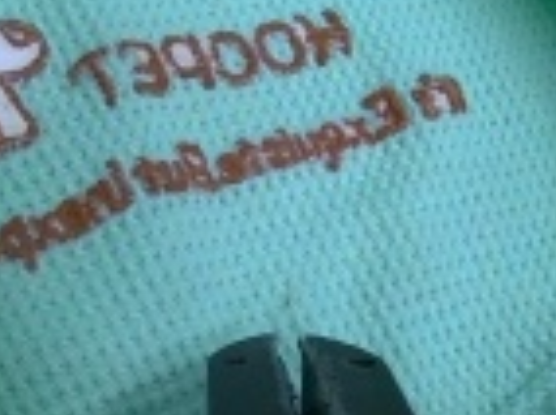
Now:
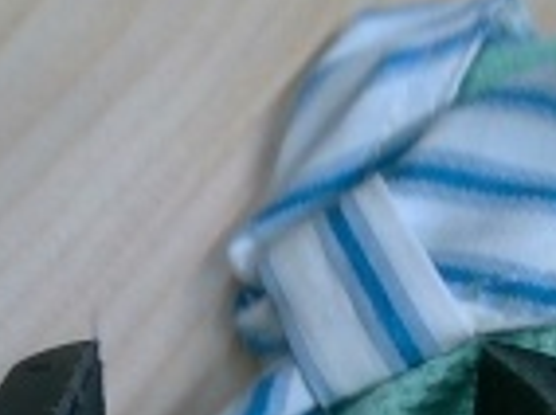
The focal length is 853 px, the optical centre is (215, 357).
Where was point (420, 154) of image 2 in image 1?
out of view
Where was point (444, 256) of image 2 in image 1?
out of view
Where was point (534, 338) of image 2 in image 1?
out of view
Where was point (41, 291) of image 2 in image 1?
out of view
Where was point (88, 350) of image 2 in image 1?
on the gripper
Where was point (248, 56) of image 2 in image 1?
out of view
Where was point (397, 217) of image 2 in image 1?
out of view
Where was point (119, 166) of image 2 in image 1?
out of view
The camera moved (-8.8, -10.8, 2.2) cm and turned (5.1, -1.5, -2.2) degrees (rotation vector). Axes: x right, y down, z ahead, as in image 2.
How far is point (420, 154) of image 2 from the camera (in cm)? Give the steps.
Same point in image 1: out of view, so can't triangulate
Depth: about 10.2 cm
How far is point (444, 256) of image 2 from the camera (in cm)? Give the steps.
Same point in image 1: out of view, so can't triangulate
Depth: about 9.7 cm
